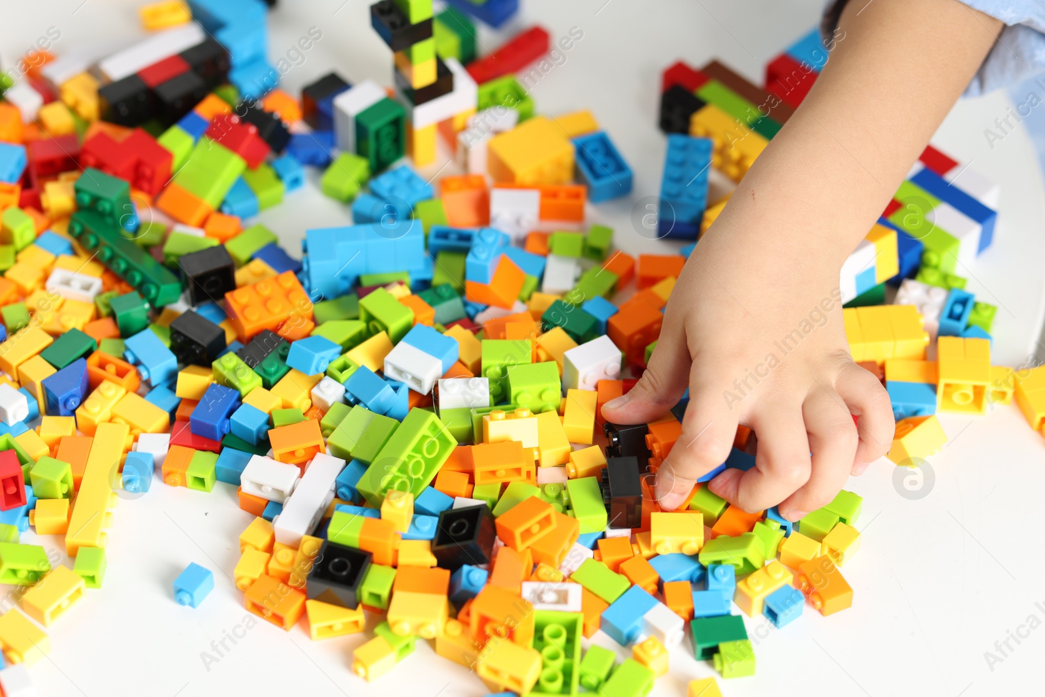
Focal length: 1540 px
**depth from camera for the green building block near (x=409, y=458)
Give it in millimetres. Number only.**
443

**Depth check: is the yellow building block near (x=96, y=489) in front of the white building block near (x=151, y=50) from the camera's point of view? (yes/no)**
yes

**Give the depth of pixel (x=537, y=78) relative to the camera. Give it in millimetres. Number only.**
576

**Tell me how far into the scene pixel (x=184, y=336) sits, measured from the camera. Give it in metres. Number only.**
0.472

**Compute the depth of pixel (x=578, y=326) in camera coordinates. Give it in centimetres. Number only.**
48.6

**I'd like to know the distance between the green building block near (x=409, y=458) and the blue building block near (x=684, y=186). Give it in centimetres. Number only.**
15.0

